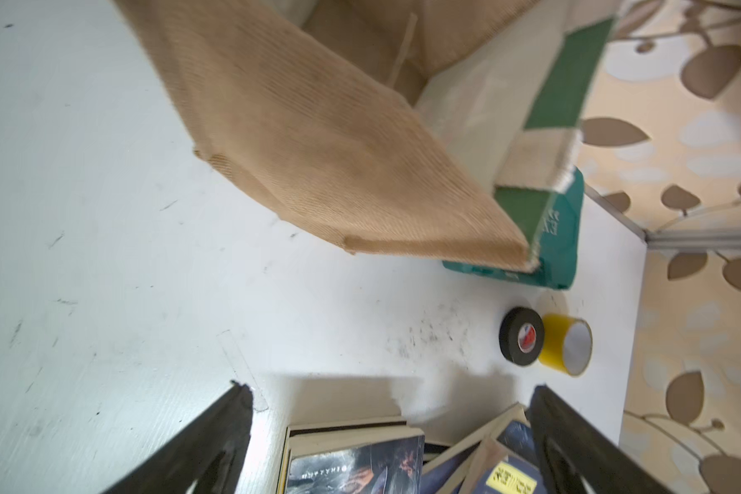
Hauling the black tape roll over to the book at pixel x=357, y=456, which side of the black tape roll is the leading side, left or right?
left

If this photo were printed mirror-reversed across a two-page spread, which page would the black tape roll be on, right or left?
left

